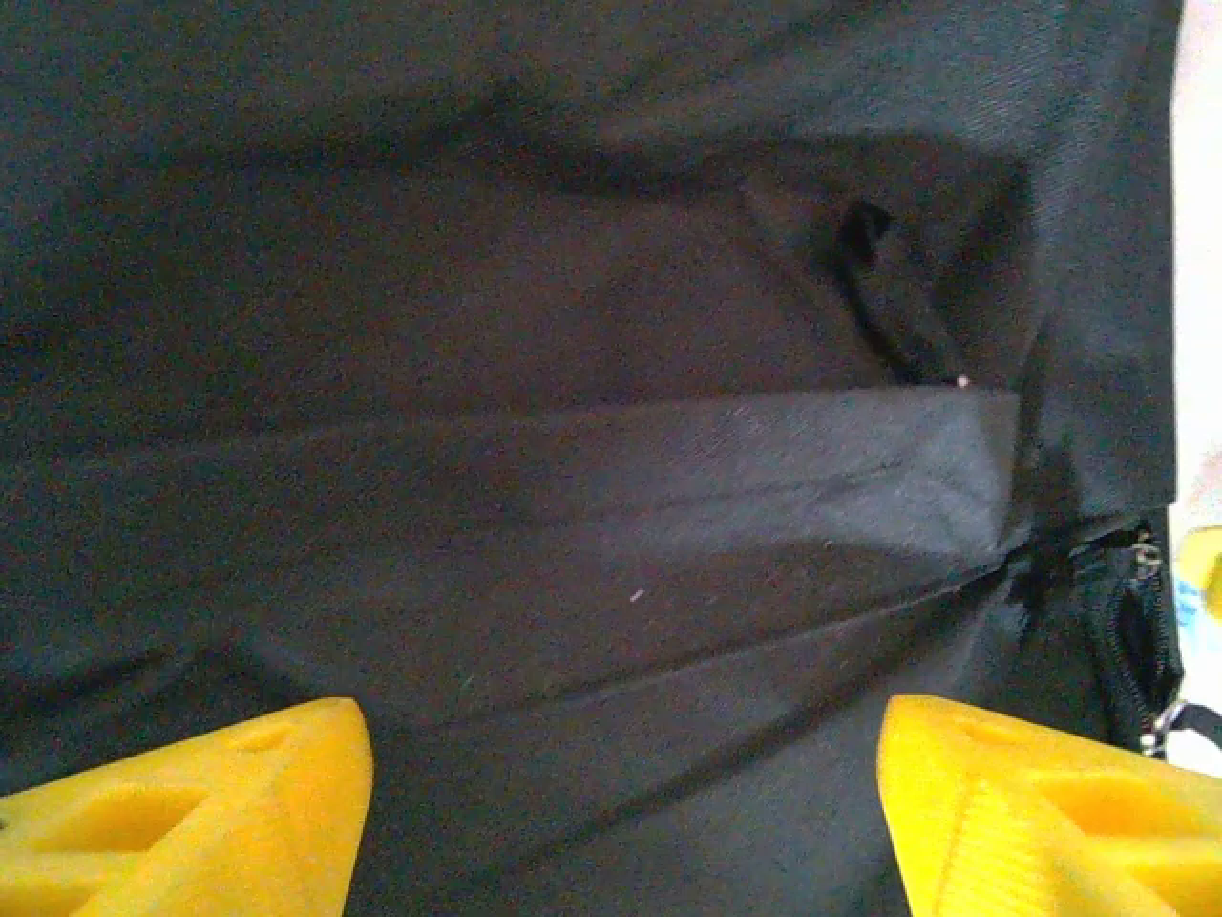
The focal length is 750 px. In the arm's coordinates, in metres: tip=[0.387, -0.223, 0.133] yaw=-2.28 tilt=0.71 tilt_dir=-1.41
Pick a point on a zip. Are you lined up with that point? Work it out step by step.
Zip: at (1144, 633)
Going straight down, the gripper lands at: (487, 653)
Gap right in the picture ≈ 0.200 m
Gap up in the picture ≈ -0.015 m (measured in the arm's xy plane; from this camera angle, the point appears above the landing spot)
Picture right, in the arm's axes = (cos(yaw), sin(yaw)) = (cos(-2.28), sin(-2.28)) = (-0.651, -0.759)
Picture up, in the arm's axes = (-sin(yaw), cos(yaw)) = (0.759, -0.651)
Move = gap right × picture right + gap up × picture up = 0.200 × (-0.651, -0.759) + (-0.015) × (0.759, -0.651) = (-0.142, -0.142) m
New position = tip + move = (0.387, -0.223) + (-0.142, -0.142) = (0.245, -0.365) m
Length of the move = √((-0.142)² + (-0.142)²) = 0.201 m
Lined up (within 0.02 m)? 0.201 ≥ 0.02, so no
